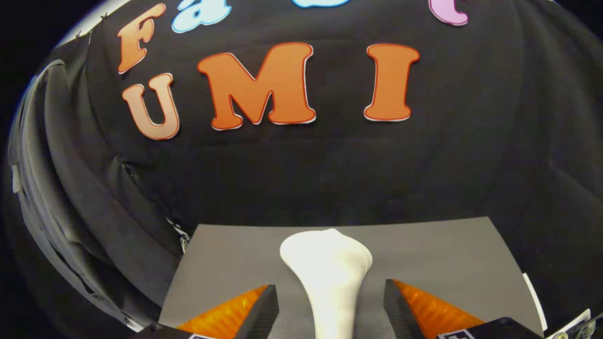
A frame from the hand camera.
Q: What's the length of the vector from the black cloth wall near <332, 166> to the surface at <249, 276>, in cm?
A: 67.3 centimeters.
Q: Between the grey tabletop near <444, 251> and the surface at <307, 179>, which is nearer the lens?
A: The grey tabletop near <444, 251>.
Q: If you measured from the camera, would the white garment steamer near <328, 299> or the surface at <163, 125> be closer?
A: The white garment steamer near <328, 299>.
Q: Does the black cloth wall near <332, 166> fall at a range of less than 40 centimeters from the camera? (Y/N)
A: N.
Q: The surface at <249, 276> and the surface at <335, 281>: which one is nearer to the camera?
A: The surface at <335, 281>.
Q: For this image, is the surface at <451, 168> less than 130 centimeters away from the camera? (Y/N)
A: Y.
